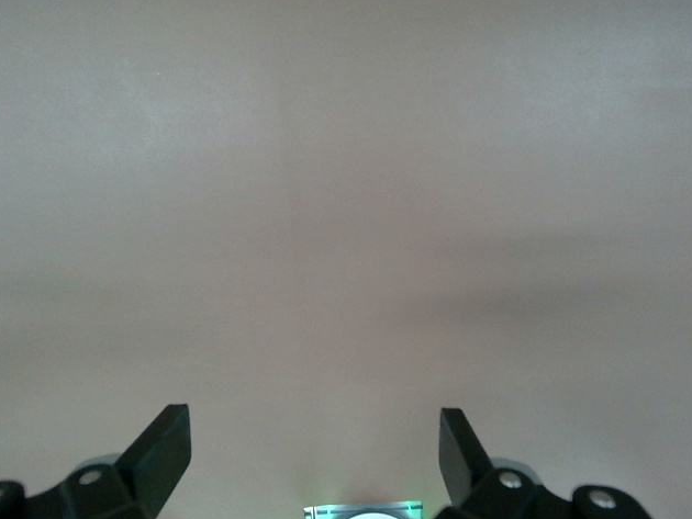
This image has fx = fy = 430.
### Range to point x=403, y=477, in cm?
68.9

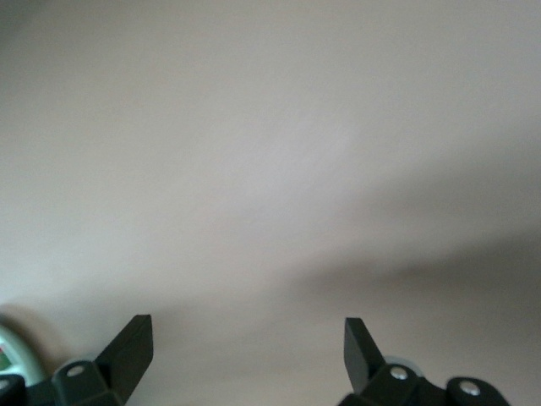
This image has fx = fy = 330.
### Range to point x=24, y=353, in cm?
36.1

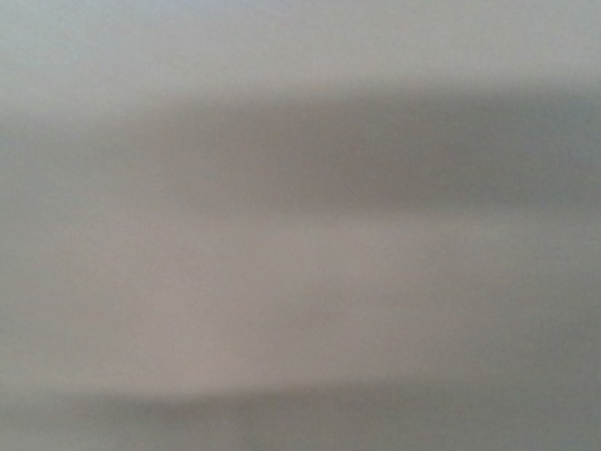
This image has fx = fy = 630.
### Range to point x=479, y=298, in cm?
18.2

